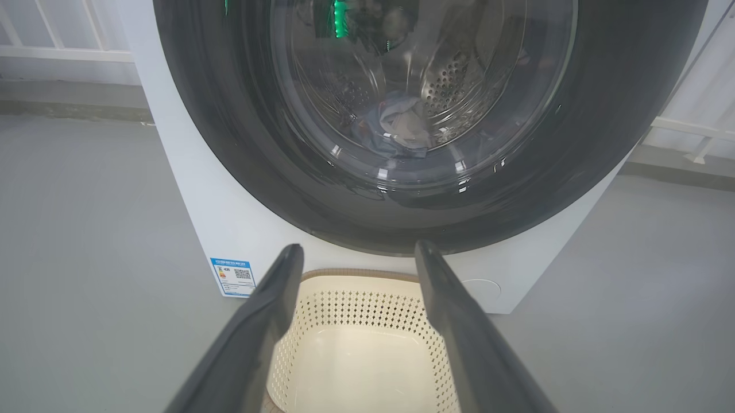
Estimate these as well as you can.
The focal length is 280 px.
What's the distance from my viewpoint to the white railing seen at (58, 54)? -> From the viewpoint of this photo, the white railing seen at (58, 54) is 88.2 cm away.
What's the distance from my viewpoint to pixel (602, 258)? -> From the viewpoint of this photo, pixel (602, 258) is 70.7 cm away.
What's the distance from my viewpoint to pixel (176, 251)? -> From the viewpoint of this photo, pixel (176, 251) is 60.7 cm away.
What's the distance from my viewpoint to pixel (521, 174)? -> From the viewpoint of this photo, pixel (521, 174) is 31.2 cm away.
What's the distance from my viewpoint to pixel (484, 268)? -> From the viewpoint of this photo, pixel (484, 268) is 46.4 cm away.
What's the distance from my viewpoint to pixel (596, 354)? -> From the viewpoint of this photo, pixel (596, 354) is 50.1 cm away.
